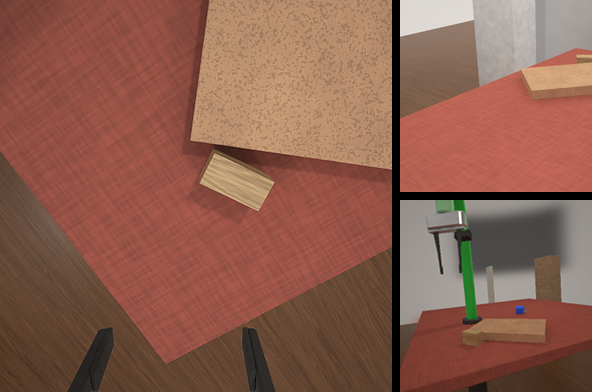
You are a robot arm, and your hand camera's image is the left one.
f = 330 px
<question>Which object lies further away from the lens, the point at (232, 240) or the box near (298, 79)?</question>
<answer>The point at (232, 240).</answer>
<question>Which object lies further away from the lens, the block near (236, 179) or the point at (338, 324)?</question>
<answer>The point at (338, 324).</answer>
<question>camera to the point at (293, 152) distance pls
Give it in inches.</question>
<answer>~11.5 in.</answer>
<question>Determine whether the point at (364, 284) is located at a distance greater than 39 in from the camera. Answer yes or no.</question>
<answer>Yes.</answer>
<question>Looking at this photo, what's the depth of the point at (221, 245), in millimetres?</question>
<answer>~342 mm.</answer>
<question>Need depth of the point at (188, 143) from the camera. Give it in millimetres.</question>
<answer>~316 mm.</answer>
